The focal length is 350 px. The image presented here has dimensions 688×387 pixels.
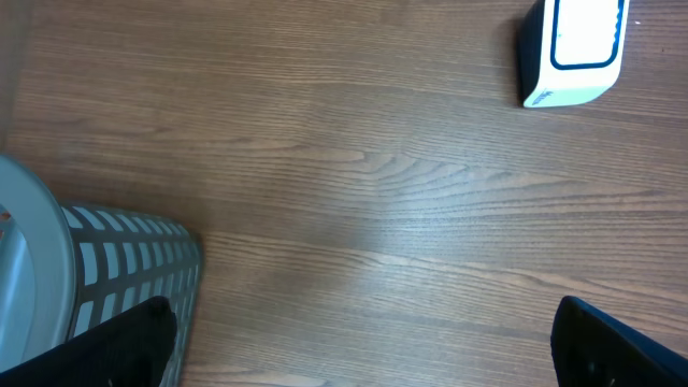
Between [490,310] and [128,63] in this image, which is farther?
[128,63]

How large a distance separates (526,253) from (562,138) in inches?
6.06

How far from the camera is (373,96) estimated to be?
0.451 metres

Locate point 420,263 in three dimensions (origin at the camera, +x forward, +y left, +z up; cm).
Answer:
(43.4, -9.4, -8.6)

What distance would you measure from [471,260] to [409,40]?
294 millimetres

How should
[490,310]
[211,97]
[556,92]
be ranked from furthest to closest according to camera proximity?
[211,97] > [490,310] > [556,92]

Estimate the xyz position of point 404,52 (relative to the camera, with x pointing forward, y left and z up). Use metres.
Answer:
(0.454, -0.077, 0.186)

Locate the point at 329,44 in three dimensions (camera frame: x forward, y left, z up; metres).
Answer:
(0.458, 0.021, 0.197)

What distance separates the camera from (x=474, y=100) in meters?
0.447

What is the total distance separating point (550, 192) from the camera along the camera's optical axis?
0.436 meters

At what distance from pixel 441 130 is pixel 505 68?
11.8 centimetres

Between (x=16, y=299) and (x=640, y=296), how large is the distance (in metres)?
0.732

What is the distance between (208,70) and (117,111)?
0.431ft

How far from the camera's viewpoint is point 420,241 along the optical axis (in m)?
0.436

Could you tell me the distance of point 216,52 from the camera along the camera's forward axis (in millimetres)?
461

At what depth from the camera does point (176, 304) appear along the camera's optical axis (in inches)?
14.04

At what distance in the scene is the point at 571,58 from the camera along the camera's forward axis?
0.379 m

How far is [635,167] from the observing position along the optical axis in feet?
1.430

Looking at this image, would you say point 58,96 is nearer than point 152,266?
No

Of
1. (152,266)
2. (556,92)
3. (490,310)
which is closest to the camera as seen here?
(152,266)

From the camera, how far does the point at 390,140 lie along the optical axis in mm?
446

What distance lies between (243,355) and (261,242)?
0.463ft
